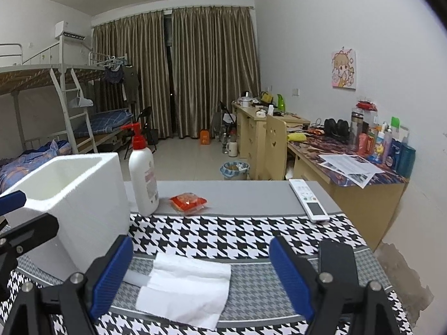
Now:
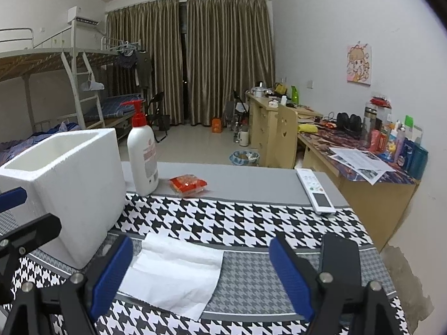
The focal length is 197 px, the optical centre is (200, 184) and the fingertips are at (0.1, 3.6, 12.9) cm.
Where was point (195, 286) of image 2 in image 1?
[208, 299]
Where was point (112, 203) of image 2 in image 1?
[118, 225]
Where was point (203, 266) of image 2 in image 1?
[213, 280]
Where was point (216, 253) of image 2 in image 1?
[224, 267]
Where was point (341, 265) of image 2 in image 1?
[338, 268]
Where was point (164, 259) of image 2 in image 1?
[176, 277]
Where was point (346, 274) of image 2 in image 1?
[343, 275]
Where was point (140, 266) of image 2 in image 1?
[154, 285]
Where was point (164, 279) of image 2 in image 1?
[179, 296]
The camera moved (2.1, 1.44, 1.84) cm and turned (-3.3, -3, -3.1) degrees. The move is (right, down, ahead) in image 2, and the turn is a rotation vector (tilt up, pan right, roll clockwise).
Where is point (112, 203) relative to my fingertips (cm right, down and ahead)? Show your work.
Same point in image 1: (118, 225)
Lens distortion: small
Without the rotation = (118, 225) rotated by (3.3, 3, 3.1) degrees = (129, 209)
Parallax in x = 129 - 112 = 17 px
Pixels from centre = 129 - 200 = -71 px
Depth = (focal length * move right - pixels from centre * move ahead) / parallax = (197 * 2.1 - (-71) * 1.84) / 17 = (413.7 - (-130.64)) / 17 = 544.34 / 17 = 32.0 cm
Right of the camera: about -15.5 cm
Down from the camera: about 3.3 cm
From the fingertips = (right, down, depth) - fingertips = (-15.5, 3.3, 32.0) - (0.1, 3.6, 12.9) = (-15.6, -0.3, 19.1) cm
Is that point where the fingertips would close? no
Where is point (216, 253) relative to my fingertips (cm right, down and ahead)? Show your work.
Same point in image 1: (224, 267)
Lens distortion: small
Without the rotation = (224, 267) rotated by (3.3, 3, 3.1) degrees = (230, 256)
Parallax in x = 230 - 216 = 14 px
Pixels from centre = 230 - 200 = 30 px
Depth = (focal length * move right - pixels from centre * move ahead) / parallax = (197 * 2.1 - 30 * 1.84) / 14 = (413.7 - 55.2) / 14 = 358.5 / 14 = 25.6 cm
Right of the camera: about 2.2 cm
Down from the camera: about 9.4 cm
From the fingertips = (right, down, depth) - fingertips = (2.2, 9.4, 25.6) - (0.1, 3.6, 12.9) = (2.1, 5.8, 12.7) cm
Is that point where the fingertips would close? no
